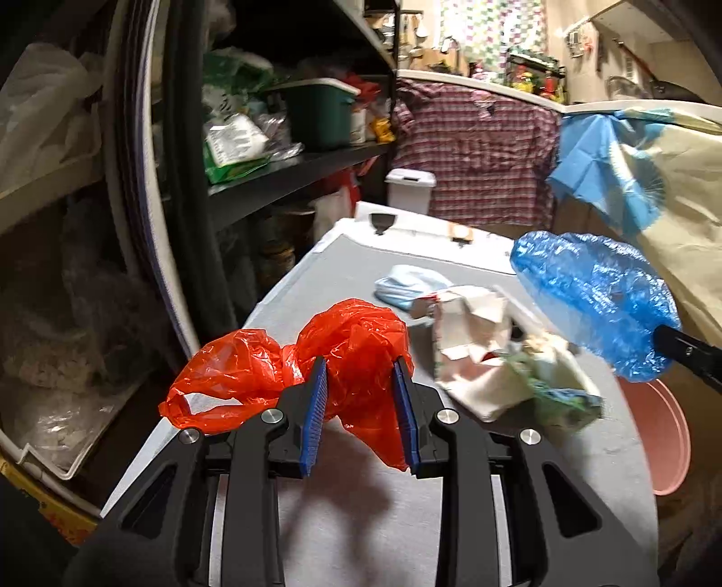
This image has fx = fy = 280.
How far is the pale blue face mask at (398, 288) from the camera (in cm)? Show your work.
Physical span ~ 7.8 cm
Edges: (380, 299), (432, 270)
Apparent span = sqrt((432 - 380)**2 + (299 - 270)**2) = 60 px
Distance from the camera = focal length * physical span / apparent span = 280 * 7.8 / 60 = 36.4 cm
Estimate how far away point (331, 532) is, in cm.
13.3
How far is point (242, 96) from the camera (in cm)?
31.2
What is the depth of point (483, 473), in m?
0.053
